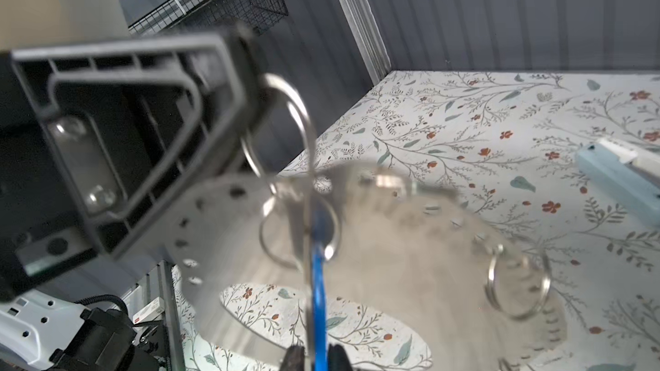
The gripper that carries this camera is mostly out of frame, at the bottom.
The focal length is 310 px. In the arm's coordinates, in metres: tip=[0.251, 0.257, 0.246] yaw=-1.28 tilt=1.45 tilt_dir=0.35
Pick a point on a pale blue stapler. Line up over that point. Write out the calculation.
Pale blue stapler: pixel (642, 184)
Going straight down, the gripper lands: below the image
Gap right in the image ~ 0.243 m
Gap up in the image ~ 0.183 m
Image right, in the arm's axes = (cos(yaw), sin(yaw)) = (cos(-1.28), sin(-1.28)) = (0.287, -0.958)
Image up, in the arm's axes = (-sin(yaw), cos(yaw)) = (0.958, 0.287)
Move = gap right * image right + gap up * image up = 0.243 * (0.287, -0.958) + 0.183 * (0.958, 0.287) = (0.245, -0.180) m
New position = tip + move = (0.251, 0.257) + (0.245, -0.180) = (0.496, 0.077) m
Length of the move = sqrt(0.245**2 + (-0.180)**2) = 0.304 m
Already lined up (within 0.02 m)? 0.304 >= 0.02, so no
